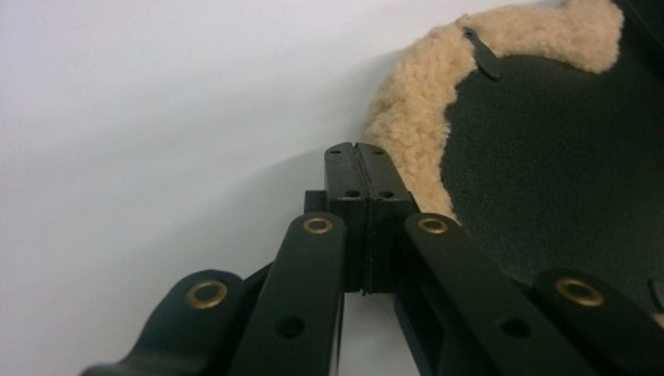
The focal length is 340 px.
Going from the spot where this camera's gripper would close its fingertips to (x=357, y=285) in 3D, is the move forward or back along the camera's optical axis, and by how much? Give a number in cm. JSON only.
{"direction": "back", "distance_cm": 2.1}

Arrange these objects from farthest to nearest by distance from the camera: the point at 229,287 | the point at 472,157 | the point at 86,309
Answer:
the point at 472,157 > the point at 86,309 > the point at 229,287

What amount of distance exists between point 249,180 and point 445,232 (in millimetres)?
72

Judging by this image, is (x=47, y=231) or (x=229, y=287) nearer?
(x=229, y=287)

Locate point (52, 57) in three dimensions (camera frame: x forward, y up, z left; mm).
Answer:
(119, 46, 99)

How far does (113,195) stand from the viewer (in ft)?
0.359

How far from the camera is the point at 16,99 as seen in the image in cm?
11.2

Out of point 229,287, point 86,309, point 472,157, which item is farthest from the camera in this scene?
point 472,157

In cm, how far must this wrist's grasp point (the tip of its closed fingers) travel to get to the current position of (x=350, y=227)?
2.8

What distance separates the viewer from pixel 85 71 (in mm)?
120

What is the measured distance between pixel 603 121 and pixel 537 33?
0.053 m

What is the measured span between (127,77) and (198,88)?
0.081 ft

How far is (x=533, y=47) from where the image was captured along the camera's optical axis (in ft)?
0.545

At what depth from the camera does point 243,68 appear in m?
0.135

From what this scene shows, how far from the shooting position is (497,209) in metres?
0.128

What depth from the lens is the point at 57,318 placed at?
9.5cm

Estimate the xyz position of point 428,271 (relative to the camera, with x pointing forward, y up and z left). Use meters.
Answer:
(0.064, -0.016, -0.018)

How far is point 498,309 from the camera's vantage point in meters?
0.053

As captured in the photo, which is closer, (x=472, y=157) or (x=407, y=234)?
(x=407, y=234)

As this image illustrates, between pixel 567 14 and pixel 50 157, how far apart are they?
0.761 feet

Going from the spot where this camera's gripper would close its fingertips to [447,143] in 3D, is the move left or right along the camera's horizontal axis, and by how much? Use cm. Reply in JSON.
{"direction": "right", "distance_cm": 4.0}

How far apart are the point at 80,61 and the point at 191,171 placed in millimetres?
57

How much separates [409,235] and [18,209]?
11.5 cm

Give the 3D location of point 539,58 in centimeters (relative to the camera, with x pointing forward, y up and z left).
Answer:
(16.7, 6.4, -10.3)

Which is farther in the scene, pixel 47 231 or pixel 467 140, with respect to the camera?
pixel 467 140

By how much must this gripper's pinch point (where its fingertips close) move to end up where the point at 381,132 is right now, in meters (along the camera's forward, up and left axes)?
(0.008, 0.014, -0.012)

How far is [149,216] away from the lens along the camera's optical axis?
11.0cm
